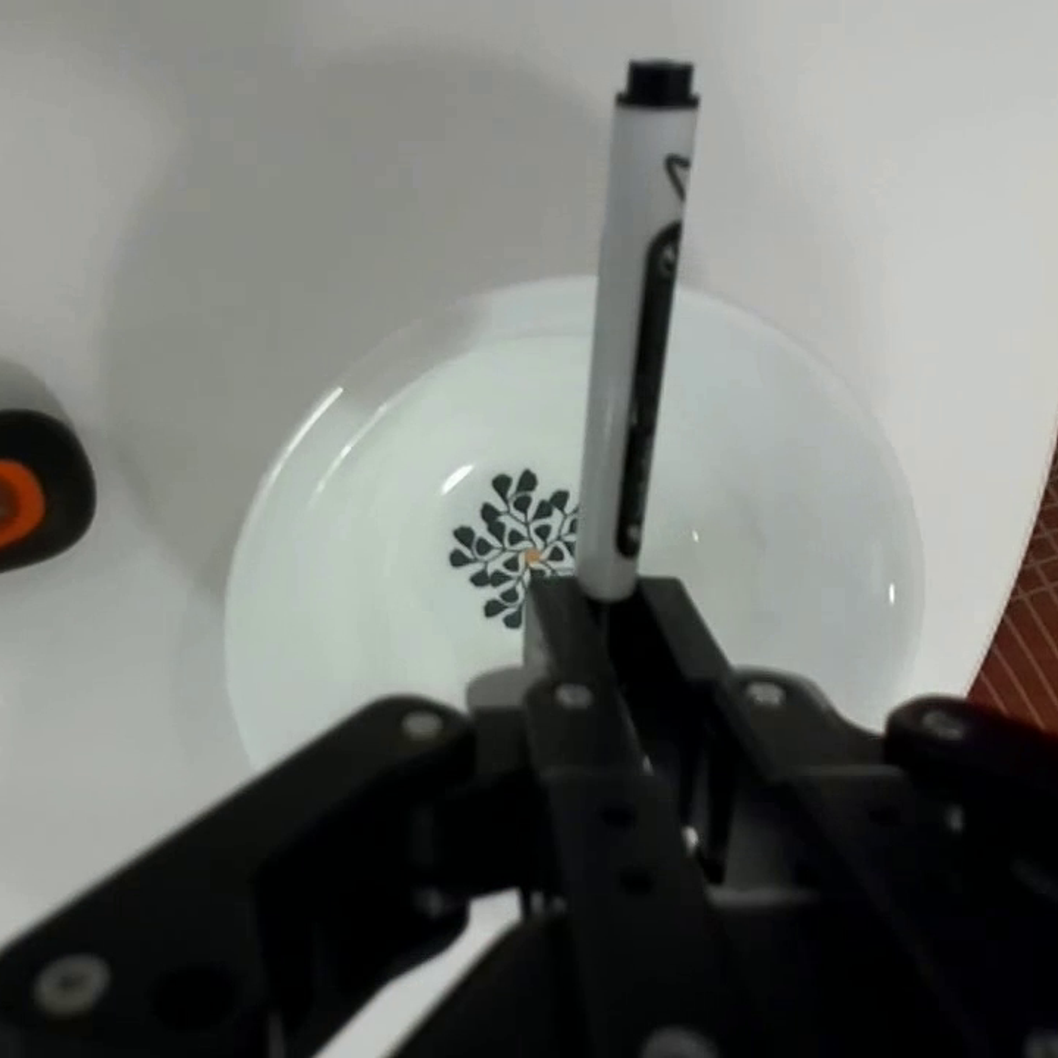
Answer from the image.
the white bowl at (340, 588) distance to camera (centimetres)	26.6
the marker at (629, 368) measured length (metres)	0.076
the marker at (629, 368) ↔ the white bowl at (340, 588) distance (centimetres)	13.2
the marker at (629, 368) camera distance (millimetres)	148
